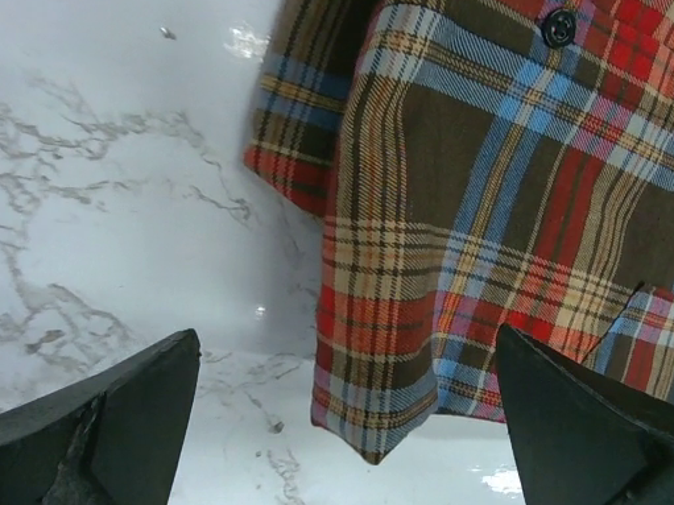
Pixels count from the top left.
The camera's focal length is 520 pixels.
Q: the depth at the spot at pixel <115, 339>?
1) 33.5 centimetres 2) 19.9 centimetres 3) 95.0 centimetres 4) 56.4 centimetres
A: 2
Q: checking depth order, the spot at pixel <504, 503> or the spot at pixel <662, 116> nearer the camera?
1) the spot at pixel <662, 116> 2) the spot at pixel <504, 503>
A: 1
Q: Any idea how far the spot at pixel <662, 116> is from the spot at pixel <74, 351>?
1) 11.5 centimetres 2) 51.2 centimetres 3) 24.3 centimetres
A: 3
